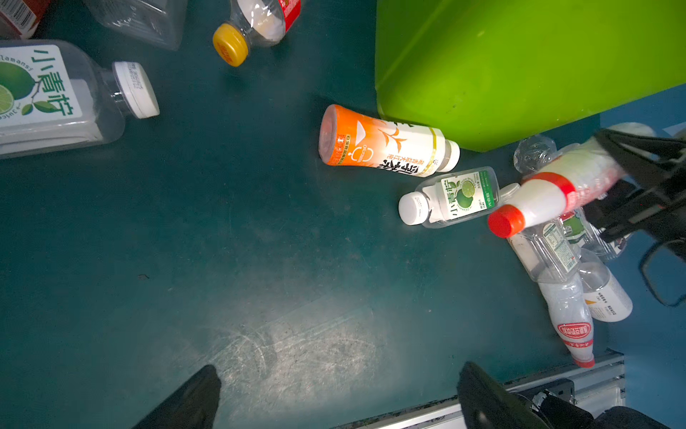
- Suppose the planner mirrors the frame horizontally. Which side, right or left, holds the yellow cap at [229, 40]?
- right
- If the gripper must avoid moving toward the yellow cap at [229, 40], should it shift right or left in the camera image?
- right
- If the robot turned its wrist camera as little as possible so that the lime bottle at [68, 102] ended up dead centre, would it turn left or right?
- left
